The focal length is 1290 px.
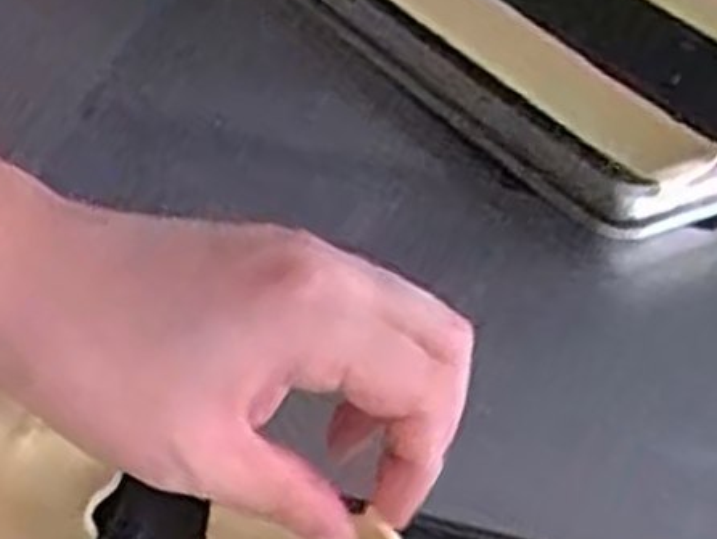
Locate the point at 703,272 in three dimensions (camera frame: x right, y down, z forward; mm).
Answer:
(172, 2, 649)

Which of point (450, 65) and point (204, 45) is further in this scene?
point (204, 45)

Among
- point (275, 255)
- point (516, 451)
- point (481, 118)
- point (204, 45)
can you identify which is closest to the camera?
point (275, 255)

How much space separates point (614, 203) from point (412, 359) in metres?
0.26

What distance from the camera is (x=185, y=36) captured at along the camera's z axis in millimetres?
940

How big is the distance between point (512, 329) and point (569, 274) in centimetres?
7.3

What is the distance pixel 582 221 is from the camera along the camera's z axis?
0.63 meters

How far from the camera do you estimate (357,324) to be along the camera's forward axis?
36.1 centimetres

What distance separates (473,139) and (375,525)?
1.041 feet

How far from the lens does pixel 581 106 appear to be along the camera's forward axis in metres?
0.71

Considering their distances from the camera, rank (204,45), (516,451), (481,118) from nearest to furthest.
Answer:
1. (481,118)
2. (516,451)
3. (204,45)

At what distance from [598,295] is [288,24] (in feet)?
0.91

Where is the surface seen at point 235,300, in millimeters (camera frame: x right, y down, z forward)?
(-34, 9, 359)

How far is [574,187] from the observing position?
2.059ft

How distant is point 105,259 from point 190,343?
1.47 inches

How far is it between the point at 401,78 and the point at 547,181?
0.403 ft

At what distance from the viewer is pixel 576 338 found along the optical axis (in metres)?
0.69

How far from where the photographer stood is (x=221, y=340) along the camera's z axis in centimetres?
35.6

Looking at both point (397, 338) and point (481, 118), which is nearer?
point (397, 338)

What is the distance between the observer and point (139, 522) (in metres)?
0.40

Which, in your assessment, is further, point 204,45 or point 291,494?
point 204,45

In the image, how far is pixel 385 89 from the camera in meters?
0.73

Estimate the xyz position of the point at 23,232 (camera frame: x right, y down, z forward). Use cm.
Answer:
(-9.6, -1.1, 36.7)
